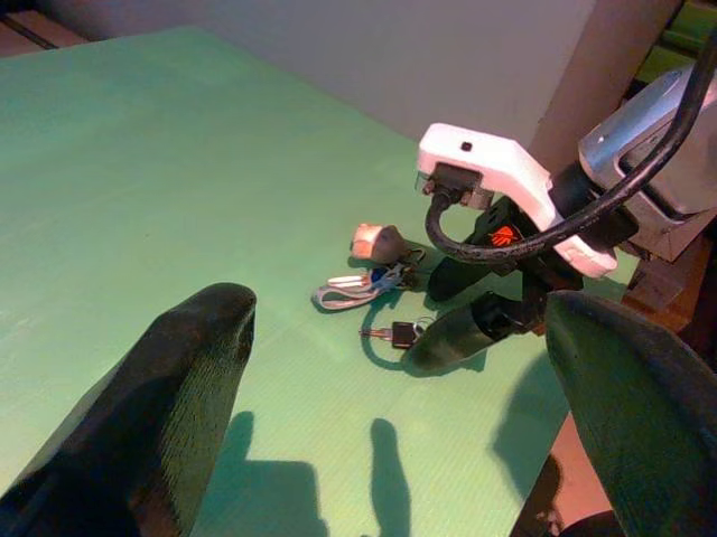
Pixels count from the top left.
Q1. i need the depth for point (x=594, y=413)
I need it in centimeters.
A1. 8.3

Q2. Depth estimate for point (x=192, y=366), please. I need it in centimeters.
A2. 6.7

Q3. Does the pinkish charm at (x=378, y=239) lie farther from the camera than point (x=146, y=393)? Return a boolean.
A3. true

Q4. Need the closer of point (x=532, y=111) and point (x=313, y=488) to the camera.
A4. point (x=313, y=488)

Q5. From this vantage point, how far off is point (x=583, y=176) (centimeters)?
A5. 20.2

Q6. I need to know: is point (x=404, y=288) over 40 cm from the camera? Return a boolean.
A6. false

